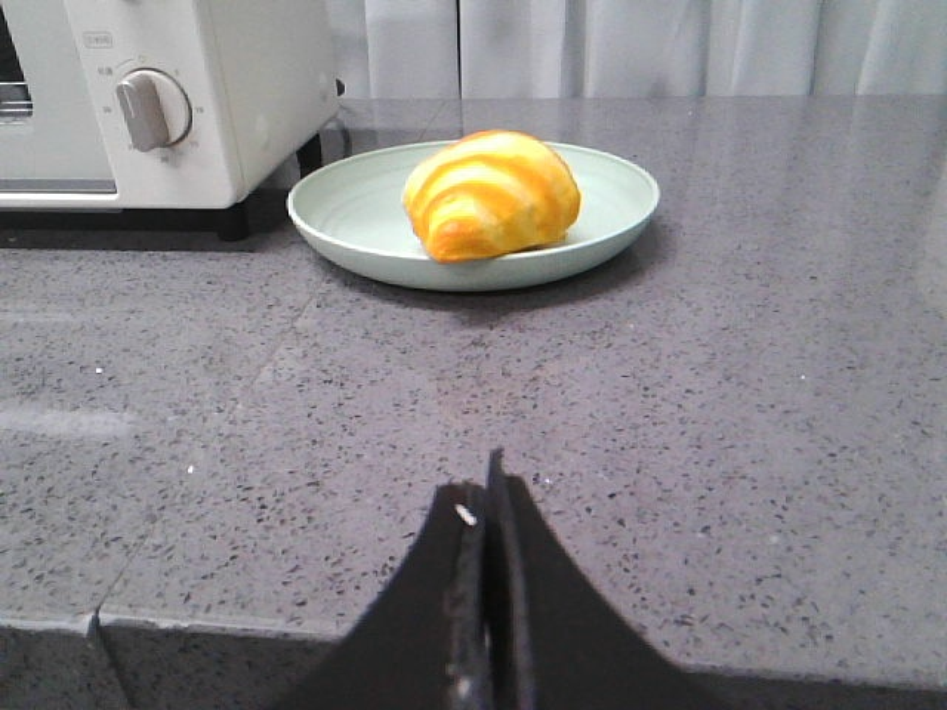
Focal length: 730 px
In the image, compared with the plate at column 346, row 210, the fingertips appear lower.
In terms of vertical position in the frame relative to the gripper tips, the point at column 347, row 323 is further up.
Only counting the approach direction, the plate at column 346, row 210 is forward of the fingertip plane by 32.3cm.
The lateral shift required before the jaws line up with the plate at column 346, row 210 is 7.6cm to the left.
